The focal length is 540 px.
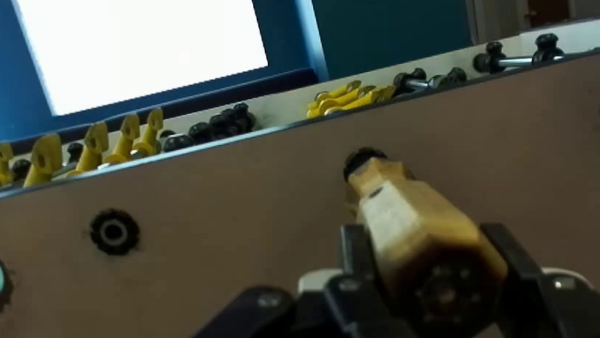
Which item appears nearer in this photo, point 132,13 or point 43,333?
point 43,333

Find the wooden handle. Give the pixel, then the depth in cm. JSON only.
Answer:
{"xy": [427, 221], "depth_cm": 13.6}

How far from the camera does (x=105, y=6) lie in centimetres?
294.6

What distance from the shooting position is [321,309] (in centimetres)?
12.4

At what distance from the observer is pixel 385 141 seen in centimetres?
29.8

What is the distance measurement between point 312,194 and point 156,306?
11.3cm

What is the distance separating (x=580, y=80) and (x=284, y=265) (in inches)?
7.69

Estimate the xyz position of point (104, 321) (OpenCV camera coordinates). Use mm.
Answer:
(-115, 90, 316)

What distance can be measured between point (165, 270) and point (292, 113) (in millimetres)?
541

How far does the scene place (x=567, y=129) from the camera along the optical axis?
0.297 meters

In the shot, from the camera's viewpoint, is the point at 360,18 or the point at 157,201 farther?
the point at 360,18

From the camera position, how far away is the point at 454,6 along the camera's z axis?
1822mm

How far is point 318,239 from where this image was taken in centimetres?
30.9

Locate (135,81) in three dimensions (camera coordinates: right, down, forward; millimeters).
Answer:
(-888, -473, 2989)

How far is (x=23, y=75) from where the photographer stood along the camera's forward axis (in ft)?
9.829

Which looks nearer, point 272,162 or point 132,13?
point 272,162

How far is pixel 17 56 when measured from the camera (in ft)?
9.781

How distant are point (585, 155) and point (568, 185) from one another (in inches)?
0.73
